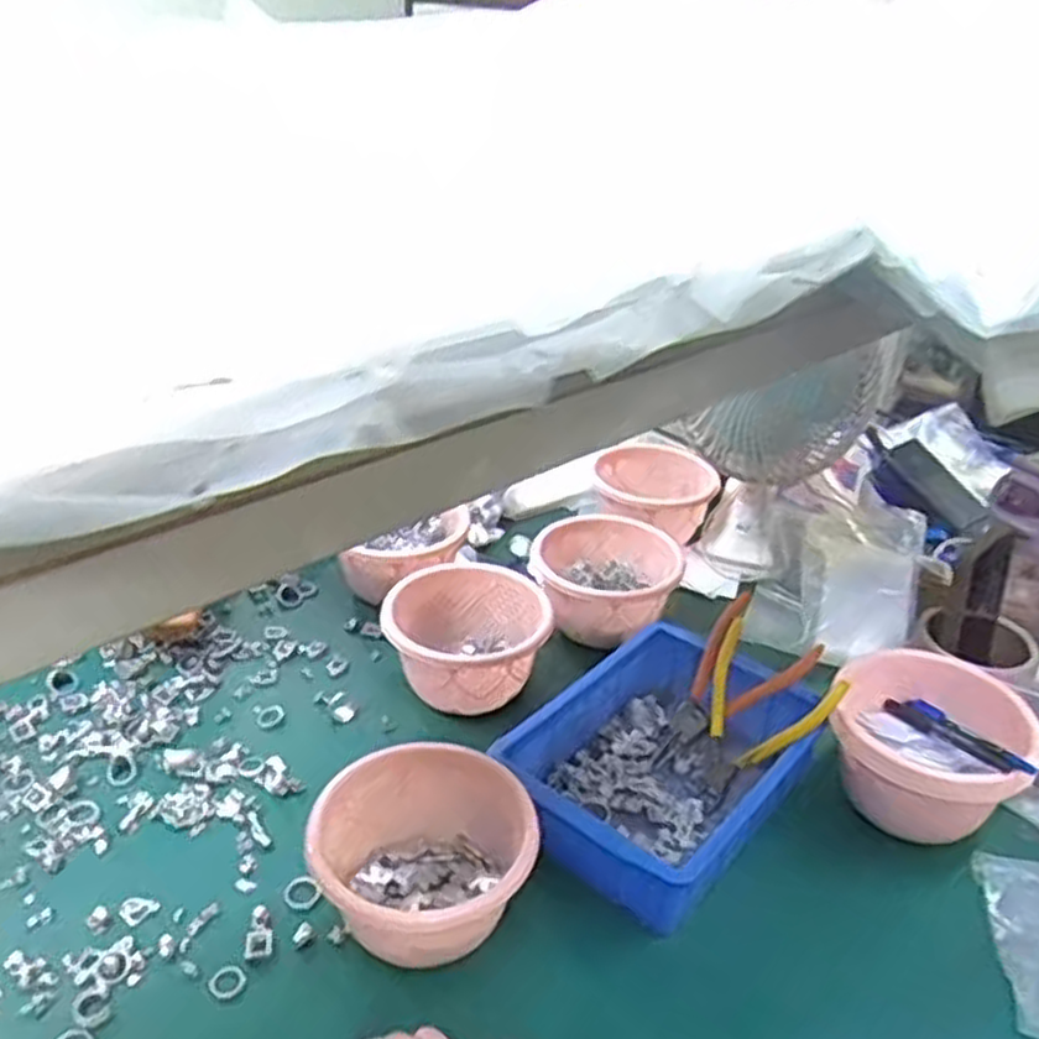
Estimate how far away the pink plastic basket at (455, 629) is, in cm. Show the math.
Edge pixels: (379, 623), (554, 623)
Physical size ~ 16.4 cm
Apparent size = 554 - 379 = 175 px
Focal length ~ 930 px
Depth = focal length * physical size / apparent size = 930 * 16.4 / 175 = 87.2 cm
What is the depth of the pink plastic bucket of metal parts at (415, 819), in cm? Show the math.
Edge pixels: (303, 851), (538, 851)
Physical size ~ 16.3 cm
Apparent size = 538 - 303 = 235 px
Depth = focal length * physical size / apparent size = 930 * 16.3 / 235 = 64.5 cm
